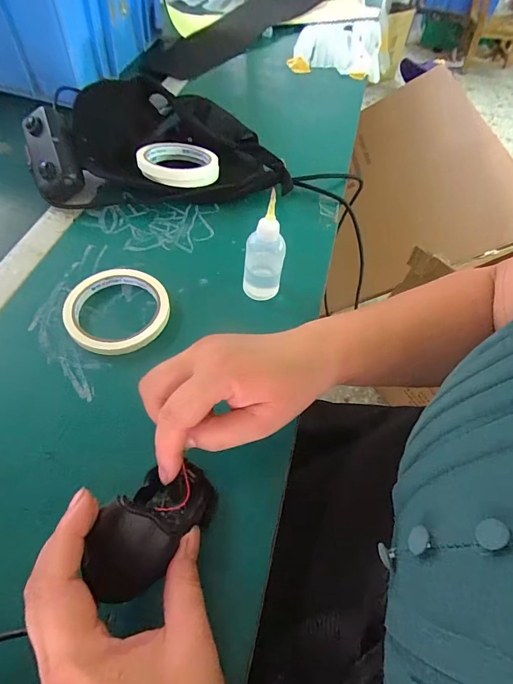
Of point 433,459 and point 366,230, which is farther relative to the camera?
point 366,230

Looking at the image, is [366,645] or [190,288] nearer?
[366,645]

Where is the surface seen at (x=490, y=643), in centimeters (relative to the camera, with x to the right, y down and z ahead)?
(8.1, 10.5, 12.9)

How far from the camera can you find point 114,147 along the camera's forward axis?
46.5cm

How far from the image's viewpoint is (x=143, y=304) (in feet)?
1.224

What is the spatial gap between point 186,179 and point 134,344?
22.0 centimetres

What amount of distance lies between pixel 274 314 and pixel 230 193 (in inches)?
7.09

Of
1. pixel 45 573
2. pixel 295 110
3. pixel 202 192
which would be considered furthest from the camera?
pixel 295 110

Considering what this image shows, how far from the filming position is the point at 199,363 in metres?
0.222

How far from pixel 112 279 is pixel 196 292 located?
3.33 inches

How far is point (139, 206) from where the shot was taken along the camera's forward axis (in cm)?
44.6

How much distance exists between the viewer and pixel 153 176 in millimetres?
434

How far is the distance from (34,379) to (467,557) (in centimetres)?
33.1

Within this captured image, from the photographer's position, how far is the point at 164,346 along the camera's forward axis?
0.349 metres

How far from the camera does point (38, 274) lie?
0.383m

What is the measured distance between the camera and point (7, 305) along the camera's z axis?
35.7cm

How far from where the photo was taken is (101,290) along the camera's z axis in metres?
0.375

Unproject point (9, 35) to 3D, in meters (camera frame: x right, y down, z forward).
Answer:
(-0.331, -0.410, 0.495)

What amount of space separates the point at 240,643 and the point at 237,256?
0.346m

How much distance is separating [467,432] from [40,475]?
0.292 m

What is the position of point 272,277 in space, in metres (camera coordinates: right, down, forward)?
(0.016, -0.064, 0.368)

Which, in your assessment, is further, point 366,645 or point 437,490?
point 366,645

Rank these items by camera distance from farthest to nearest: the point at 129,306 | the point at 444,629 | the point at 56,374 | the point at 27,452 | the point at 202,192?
the point at 202,192
the point at 129,306
the point at 56,374
the point at 27,452
the point at 444,629
